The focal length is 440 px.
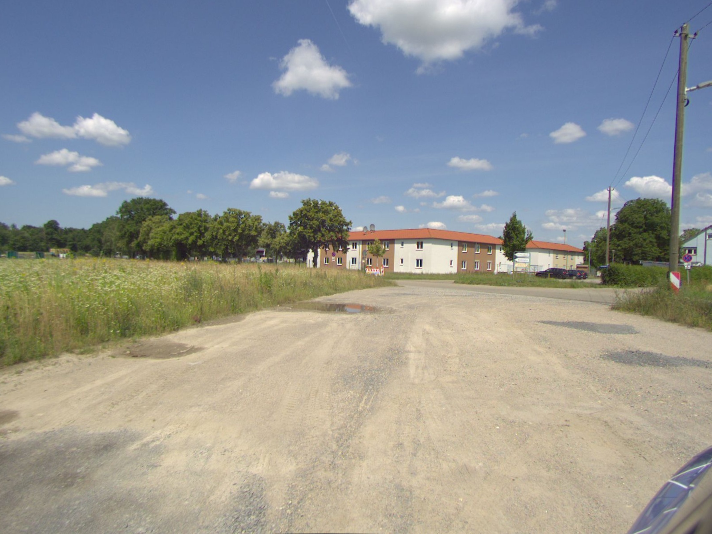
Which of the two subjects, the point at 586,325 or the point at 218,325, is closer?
the point at 218,325

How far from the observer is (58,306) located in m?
7.35

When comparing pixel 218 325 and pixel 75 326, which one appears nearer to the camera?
pixel 75 326

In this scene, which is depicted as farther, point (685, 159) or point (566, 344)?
point (685, 159)

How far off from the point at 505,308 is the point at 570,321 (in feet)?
12.1

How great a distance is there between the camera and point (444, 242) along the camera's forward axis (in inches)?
2806

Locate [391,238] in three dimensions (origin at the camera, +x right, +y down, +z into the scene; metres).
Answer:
(5.95, -4.67, 75.17)

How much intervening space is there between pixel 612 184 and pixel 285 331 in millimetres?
44158

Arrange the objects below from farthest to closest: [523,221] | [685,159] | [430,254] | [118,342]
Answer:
[430,254] → [523,221] → [685,159] → [118,342]

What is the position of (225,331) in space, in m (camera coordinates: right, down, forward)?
(-2.72, 1.29, 9.08)

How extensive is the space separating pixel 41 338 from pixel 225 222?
73.3 meters

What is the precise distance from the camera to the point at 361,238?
262ft

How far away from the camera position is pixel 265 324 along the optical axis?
33.8ft

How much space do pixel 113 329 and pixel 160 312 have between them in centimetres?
122

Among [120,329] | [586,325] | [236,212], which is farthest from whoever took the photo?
[236,212]

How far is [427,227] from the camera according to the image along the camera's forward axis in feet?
242

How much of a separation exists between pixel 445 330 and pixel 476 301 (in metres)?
8.70

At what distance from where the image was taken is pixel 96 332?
24.0 feet

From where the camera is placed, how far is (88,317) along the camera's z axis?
7802 mm

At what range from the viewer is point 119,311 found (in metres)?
8.61

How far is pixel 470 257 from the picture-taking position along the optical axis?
7638cm

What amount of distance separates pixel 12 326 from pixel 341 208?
54.6 metres

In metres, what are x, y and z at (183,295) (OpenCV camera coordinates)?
(-4.42, 0.69, 11.02)
